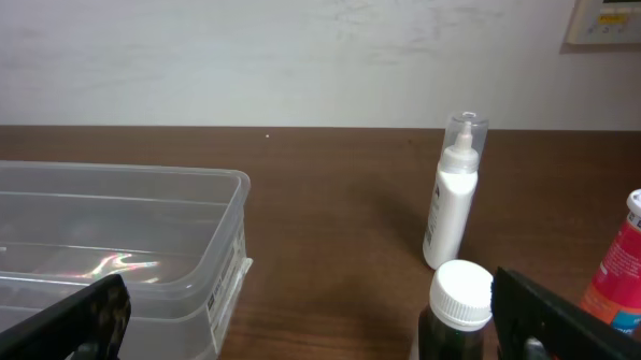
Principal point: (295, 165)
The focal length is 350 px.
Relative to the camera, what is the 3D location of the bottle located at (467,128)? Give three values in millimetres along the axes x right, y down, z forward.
[136, -29, 276]
